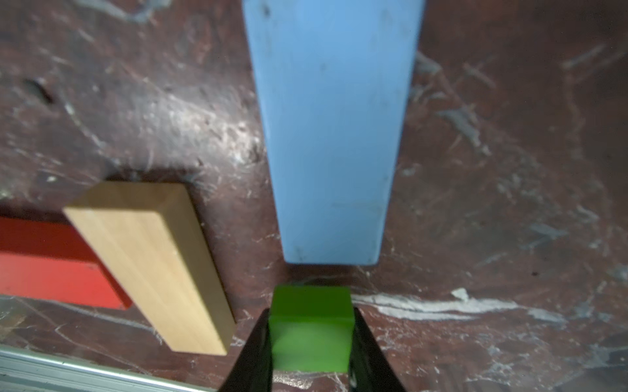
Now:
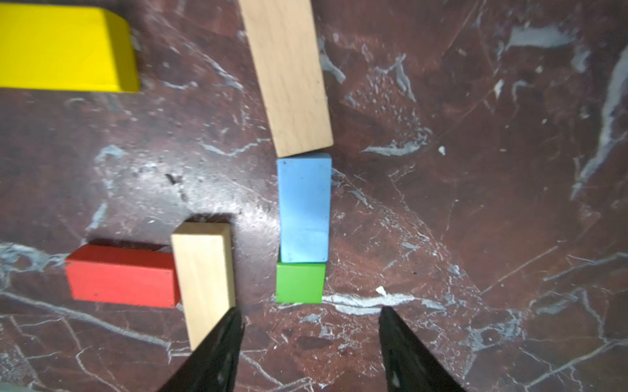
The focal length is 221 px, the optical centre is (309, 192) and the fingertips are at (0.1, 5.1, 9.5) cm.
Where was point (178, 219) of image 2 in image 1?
[92, 175]
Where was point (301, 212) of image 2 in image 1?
[321, 177]
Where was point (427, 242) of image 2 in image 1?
[589, 224]
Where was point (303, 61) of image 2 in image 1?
out of view
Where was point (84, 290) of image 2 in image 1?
out of view
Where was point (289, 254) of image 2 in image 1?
[299, 250]
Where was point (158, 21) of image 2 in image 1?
out of view
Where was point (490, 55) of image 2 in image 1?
out of view
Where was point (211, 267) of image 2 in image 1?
[159, 263]
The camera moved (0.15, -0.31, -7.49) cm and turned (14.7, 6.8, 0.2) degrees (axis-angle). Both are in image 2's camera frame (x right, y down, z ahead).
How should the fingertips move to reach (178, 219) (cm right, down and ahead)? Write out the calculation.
Match in image 1: (92, 175)
Lens distortion: small
With the camera's turn undone = (92, 175) rotated by (-14.7, -6.8, -0.2) degrees = (30, 235)
Shift in x = 30 - 178 = -148 px
Pixels from centre = 30 - 309 = -279 px
Depth = (focal length * move right - pixels from centre * move ahead) / shift = (221 * 0.15 - (-279) * (-7.49)) / (-148) = (33.15 - 2089.71) / (-148) = -2056.56 / (-148) = 13.9 cm
Right of the camera = (x - centre x) * depth / focal length = (178 - 309) * 13.9 / 221 = -8.2 cm
Down from the camera = (y - centre y) * depth / focal length = (219 - 192) * 13.9 / 221 = 1.7 cm
Offset = (right, down, depth) - fingertips = (-8.2, 1.7, 13.9) - (0.1, 5.1, 9.5) = (-8.3, -3.4, 4.4) cm
Between the fingers? no
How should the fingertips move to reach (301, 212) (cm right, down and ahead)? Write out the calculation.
Match in image 1: (321, 177)
Lens distortion: small, but non-square pixels can throw off triangulation
Depth by eye ~ 12.4 cm
Right of the camera = (x - centre x) * depth / focal length = (301 - 309) * 12.4 / 221 = -0.4 cm
Down from the camera = (y - centre y) * depth / focal length = (212 - 192) * 12.4 / 221 = 1.1 cm
Offset = (right, down, depth) - fingertips = (-0.4, 1.1, 12.4) - (0.1, 5.1, 9.5) = (-0.5, -4.0, 2.9) cm
Between the fingers? no
